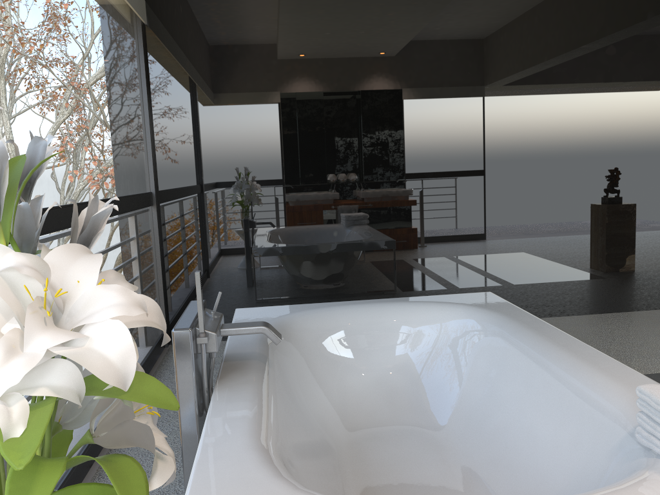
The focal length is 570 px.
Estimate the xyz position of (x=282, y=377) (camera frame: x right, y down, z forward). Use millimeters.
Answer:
(-186, 532, 2242)

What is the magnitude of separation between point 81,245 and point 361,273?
345 cm

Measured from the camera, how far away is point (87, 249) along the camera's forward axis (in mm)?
720

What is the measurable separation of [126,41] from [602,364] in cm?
600

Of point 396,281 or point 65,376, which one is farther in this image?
point 396,281

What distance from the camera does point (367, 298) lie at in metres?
4.14

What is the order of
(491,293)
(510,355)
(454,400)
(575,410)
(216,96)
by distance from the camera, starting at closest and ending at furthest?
(575,410)
(510,355)
(454,400)
(491,293)
(216,96)

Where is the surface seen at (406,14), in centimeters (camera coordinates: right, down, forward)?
(53, -156, 393)

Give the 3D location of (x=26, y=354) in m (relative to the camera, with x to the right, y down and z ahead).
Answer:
(-0.31, 0.12, 0.59)

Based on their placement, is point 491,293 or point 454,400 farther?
point 491,293

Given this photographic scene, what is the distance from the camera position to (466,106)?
159 inches

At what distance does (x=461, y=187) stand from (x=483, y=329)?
1786mm

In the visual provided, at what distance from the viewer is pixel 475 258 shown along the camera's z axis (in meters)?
4.19

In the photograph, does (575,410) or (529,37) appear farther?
(529,37)

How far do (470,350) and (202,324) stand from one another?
132 centimetres

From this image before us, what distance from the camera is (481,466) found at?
2.10 metres

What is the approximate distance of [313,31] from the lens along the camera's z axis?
3.88 m

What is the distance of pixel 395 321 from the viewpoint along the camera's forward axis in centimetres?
276

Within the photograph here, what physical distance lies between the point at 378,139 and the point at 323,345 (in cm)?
184

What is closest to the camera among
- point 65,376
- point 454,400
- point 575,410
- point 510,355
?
point 65,376

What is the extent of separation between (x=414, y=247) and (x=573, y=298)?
1.29 metres

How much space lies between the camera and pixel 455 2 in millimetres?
3955

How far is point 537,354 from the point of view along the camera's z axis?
2081mm
